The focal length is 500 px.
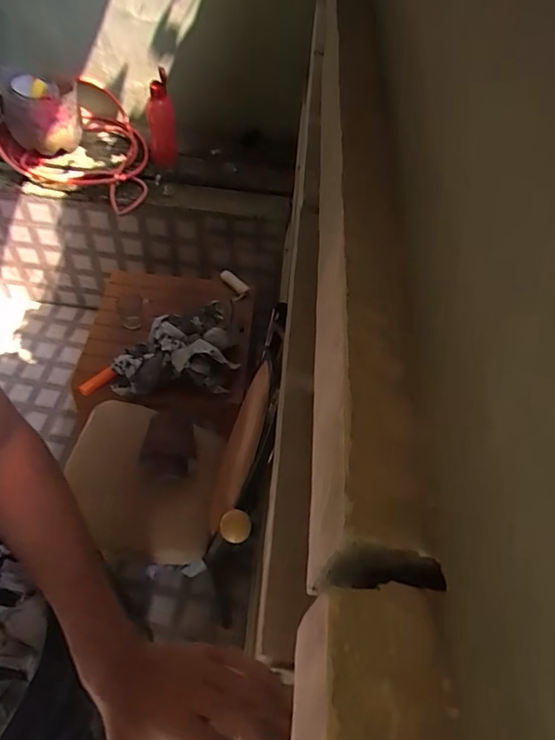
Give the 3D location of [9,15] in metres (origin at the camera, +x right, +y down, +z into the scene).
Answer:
(-0.823, -1.090, 1.533)

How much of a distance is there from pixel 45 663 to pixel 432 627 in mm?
486

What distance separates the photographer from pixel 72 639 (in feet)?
1.359

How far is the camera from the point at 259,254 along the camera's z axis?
5.812 feet

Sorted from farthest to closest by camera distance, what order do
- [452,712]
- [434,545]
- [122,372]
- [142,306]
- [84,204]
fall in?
[84,204] → [142,306] → [122,372] → [434,545] → [452,712]

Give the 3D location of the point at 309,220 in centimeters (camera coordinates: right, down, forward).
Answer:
(4.9, -23.3, 77.8)

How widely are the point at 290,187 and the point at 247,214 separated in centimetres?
16.2

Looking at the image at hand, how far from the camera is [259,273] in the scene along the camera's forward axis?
72.36 inches

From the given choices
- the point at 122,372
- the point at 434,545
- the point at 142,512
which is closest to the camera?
the point at 434,545

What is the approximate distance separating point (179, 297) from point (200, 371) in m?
0.332

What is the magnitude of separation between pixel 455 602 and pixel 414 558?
1.8 cm

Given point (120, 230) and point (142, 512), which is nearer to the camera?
point (142, 512)

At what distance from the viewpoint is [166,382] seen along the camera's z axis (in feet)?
4.174

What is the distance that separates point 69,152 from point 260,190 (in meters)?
0.635

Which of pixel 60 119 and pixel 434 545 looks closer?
pixel 434 545

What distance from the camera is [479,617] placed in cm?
16.0

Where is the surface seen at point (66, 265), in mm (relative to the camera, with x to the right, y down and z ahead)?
(-744, -367, 1759)

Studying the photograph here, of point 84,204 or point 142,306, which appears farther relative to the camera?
point 84,204

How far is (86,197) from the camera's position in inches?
60.52

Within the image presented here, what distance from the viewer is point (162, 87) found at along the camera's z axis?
57.91 inches

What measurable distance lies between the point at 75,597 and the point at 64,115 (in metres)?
1.531

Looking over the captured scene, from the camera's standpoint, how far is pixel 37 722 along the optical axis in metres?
0.468

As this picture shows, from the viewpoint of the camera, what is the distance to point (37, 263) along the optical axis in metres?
1.748
